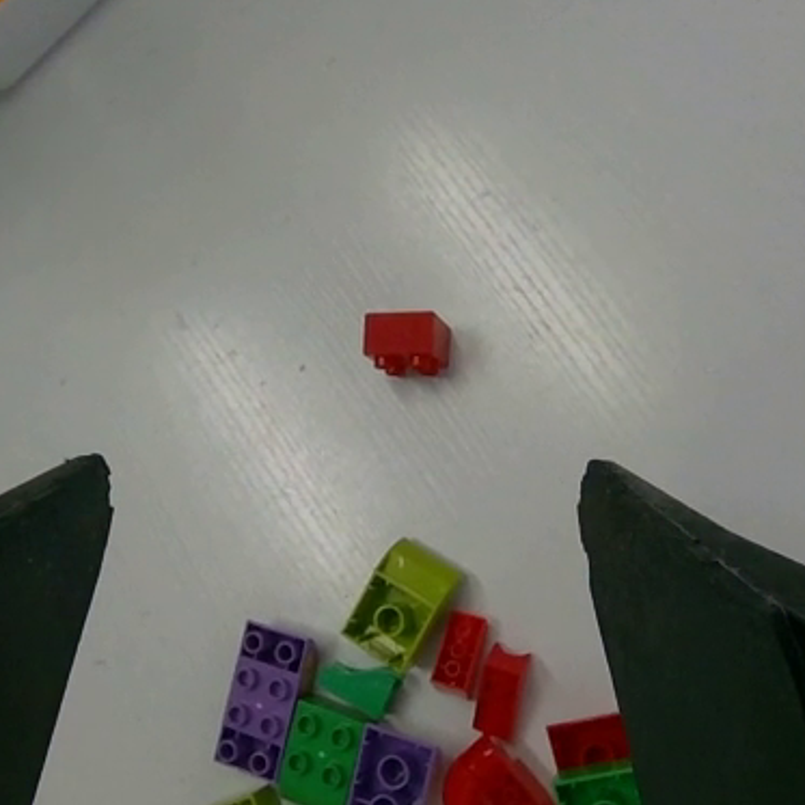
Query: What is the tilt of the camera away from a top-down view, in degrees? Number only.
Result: 19
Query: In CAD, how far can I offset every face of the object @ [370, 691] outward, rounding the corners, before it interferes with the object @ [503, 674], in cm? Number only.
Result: 3.4
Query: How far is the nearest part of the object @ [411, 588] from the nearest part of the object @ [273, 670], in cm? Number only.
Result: 1.7
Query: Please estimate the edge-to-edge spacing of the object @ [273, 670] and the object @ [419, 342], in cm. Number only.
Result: 12.2
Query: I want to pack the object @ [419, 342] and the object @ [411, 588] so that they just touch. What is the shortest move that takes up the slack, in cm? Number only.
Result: 7.3
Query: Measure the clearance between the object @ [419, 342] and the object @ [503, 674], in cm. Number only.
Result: 11.8
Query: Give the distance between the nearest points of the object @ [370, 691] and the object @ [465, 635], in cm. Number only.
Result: 1.6
